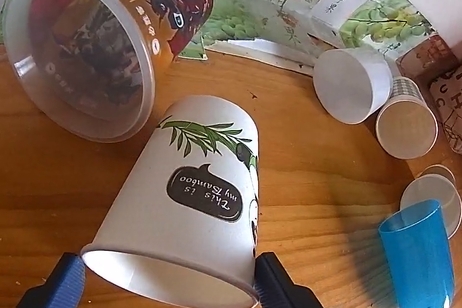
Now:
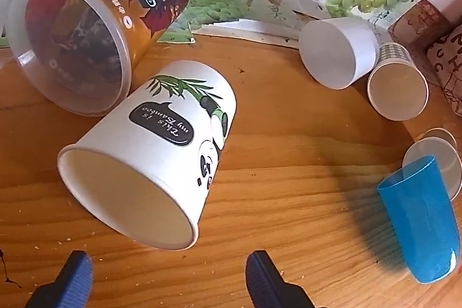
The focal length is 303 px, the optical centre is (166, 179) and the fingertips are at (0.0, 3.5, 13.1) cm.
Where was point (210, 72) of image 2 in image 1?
[234, 110]
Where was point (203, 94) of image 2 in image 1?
[235, 142]
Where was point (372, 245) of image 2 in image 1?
[368, 288]
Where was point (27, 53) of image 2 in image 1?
[28, 59]
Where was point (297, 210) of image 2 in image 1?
[302, 252]
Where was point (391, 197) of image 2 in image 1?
[391, 239]
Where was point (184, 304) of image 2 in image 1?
out of view
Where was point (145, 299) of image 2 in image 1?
out of view
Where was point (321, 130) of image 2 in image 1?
[330, 167]
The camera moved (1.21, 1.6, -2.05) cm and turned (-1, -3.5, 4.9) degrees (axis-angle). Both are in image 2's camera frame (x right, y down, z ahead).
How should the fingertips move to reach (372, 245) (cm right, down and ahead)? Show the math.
Same point in image 1: (368, 288)
Lens distortion: too large to triangulate
Depth by eye ≈ 21.0 cm
Right of the camera ≈ 17.5 cm
Down from the camera ≈ 5.6 cm
From the fingertips = (right, down, depth) - fingertips = (17.5, 5.6, 21.0) - (0.0, 3.5, 13.1) = (17.5, 2.1, 7.9) cm
Would closing now pinch that exact spot? no
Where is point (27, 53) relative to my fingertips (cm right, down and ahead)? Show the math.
Same point in image 1: (28, 59)
Lens distortion: too large to triangulate
Depth by eye ≈ 17.1 cm
Right of the camera ≈ -9.1 cm
Down from the camera ≈ -8.2 cm
From the fingertips = (right, down, depth) - fingertips = (-9.1, -8.2, 17.1) - (0.0, 3.5, 13.1) = (-9.1, -11.7, 4.0) cm
Would closing now pinch that exact spot? no
